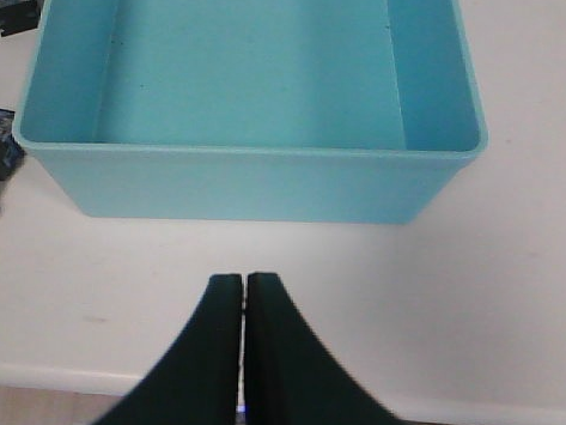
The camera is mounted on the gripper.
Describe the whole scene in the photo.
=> An empty, open-topped plastic bin sits on a pale tabletop. Two dark gripper fingers reach in from the bottom of the view, and parts of some dark objects show at the left edge. A strip of the floor is visible beyond the near edge of the table.
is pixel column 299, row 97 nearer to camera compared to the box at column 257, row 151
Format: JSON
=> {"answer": false}
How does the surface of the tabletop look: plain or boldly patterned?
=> The tabletop looks plain and pale, without any bold pattern.
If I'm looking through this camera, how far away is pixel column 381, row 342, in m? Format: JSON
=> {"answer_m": 0.356}
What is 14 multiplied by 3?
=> 14 multiplied by 3 is 42.
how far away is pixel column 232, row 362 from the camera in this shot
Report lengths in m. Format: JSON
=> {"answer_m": 0.085}
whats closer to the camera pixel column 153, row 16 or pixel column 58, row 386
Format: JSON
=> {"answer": "pixel column 58, row 386"}
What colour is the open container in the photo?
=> Light blue
